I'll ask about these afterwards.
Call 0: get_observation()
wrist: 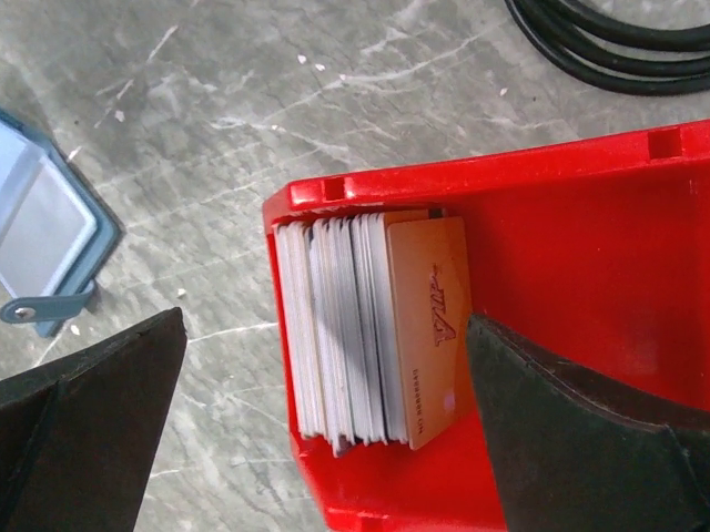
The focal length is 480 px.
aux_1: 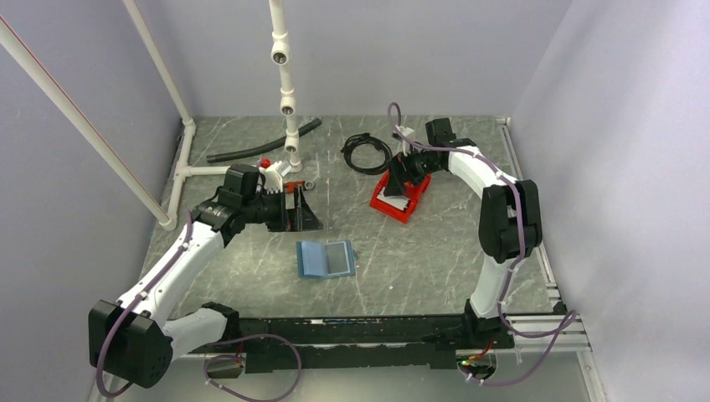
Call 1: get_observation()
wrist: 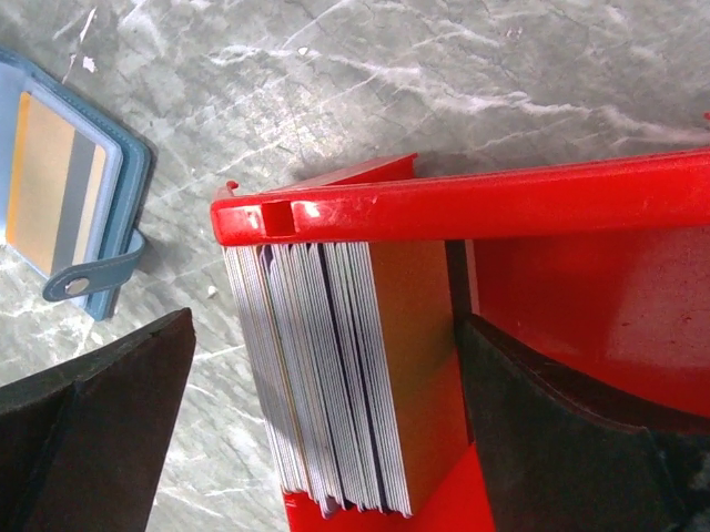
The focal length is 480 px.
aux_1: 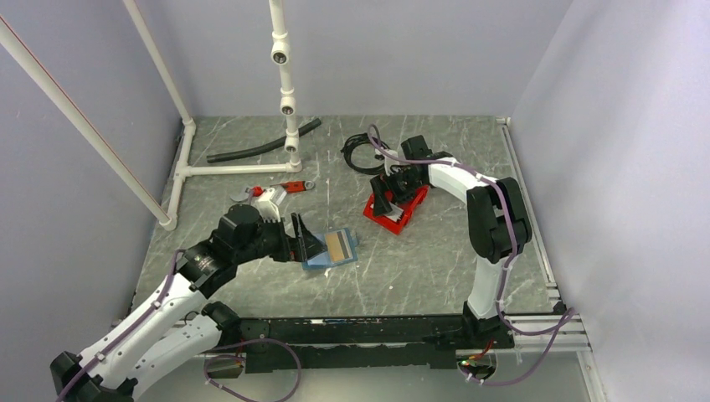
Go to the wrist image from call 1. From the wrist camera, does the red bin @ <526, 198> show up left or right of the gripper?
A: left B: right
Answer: B
